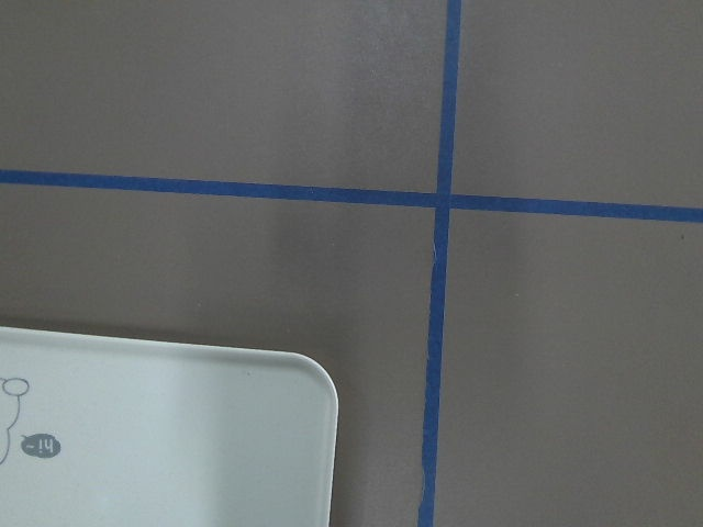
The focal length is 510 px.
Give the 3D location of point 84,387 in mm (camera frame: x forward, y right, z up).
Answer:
(355, -188, -88)

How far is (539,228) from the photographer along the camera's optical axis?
35.3cm

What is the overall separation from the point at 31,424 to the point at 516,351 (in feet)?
1.122

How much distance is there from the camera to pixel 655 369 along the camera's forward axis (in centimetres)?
34.1

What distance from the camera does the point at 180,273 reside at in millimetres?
363

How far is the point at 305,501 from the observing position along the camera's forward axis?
0.341m

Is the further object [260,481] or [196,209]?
[196,209]

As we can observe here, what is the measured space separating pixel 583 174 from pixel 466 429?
0.642 ft

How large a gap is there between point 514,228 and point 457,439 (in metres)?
0.150

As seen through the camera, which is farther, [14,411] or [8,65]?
[8,65]

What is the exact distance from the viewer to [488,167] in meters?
0.359

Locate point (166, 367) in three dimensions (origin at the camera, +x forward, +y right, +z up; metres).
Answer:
(0.354, -0.129, -0.074)

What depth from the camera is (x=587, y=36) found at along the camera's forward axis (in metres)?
0.365

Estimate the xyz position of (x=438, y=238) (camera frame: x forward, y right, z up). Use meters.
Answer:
(0.356, 0.061, 0.016)

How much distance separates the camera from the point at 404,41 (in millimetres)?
371

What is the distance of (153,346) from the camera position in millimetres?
354

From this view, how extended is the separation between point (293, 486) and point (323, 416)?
51 mm

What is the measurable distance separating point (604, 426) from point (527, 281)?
10.9 centimetres

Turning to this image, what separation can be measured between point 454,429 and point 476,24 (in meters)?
0.289

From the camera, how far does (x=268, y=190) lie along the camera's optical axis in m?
0.365

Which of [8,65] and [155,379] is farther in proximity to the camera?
[8,65]
